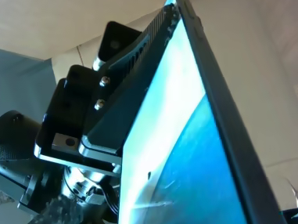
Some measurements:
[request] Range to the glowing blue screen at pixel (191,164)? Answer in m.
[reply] 0.065 m
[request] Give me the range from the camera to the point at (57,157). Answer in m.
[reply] 0.158 m
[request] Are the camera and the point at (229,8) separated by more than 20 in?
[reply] yep
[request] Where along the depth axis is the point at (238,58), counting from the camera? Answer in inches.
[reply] 34.1 in
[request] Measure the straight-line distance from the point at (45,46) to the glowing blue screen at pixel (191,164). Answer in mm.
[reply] 838 mm
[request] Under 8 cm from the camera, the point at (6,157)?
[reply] nope
